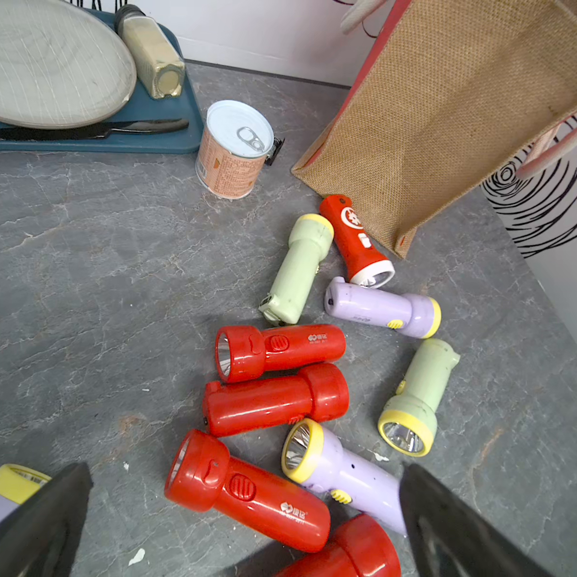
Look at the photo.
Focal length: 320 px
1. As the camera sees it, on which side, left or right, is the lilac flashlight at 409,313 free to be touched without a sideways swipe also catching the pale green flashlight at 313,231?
Right.
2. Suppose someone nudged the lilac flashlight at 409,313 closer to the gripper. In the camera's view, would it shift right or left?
Left.
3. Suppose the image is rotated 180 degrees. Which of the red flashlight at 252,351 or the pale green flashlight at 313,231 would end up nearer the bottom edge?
The pale green flashlight.
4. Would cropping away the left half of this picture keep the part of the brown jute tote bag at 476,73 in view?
Yes.
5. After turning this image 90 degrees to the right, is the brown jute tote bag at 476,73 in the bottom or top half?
Bottom.
